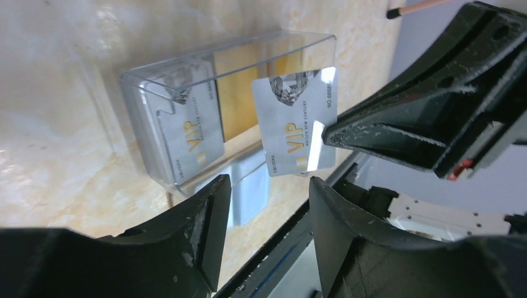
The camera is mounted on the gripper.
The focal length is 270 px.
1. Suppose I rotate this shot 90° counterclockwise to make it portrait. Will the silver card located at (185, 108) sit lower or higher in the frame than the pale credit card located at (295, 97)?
Lower
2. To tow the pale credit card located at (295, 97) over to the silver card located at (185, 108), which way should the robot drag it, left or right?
Left
